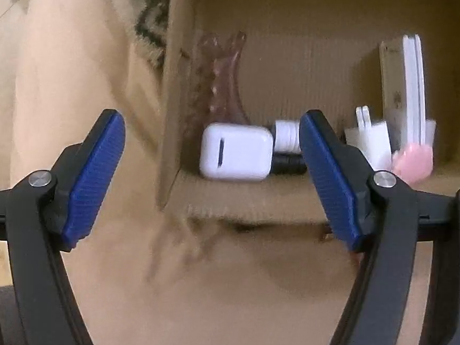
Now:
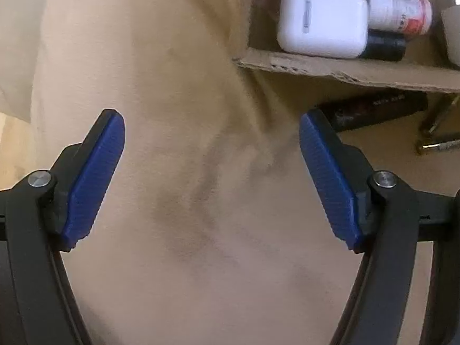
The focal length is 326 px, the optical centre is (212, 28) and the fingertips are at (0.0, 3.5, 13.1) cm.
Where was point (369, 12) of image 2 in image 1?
[274, 145]
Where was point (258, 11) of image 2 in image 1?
[186, 142]
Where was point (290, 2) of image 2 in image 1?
[208, 144]
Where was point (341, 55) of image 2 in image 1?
[250, 179]
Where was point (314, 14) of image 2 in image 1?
[227, 152]
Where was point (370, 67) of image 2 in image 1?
[274, 193]
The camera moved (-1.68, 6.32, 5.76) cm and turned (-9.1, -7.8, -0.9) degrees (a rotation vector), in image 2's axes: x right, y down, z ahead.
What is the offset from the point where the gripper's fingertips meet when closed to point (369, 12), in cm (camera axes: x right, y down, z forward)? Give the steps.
Same point in image 1: (274, 145)
Lens distortion: too large to triangulate
Depth by eye: about 18.9 cm
Right of the camera: about 9.9 cm
Down from the camera: about -1.0 cm
Offset = (right, down, depth) - fingertips = (9.9, -1.0, 18.9) - (0.0, 3.5, 13.1) = (9.9, -4.5, 5.8) cm
Between the fingers? no
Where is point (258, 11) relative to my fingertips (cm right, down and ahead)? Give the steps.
Same point in image 1: (186, 142)
Lens distortion: too large to triangulate
Depth by eye: about 21.6 cm
Right of the camera = (x - centre x) * depth / focal length = (258 - 212) * 21.6 / 326 = 3.0 cm
Down from the camera = (y - centre y) * depth / focal length = (11 - 28) * 21.6 / 326 = -1.1 cm
Offset = (right, down, depth) - fingertips = (3.0, -1.1, 21.6) - (0.0, 3.5, 13.1) = (3.0, -4.6, 8.5) cm
Between the fingers? no
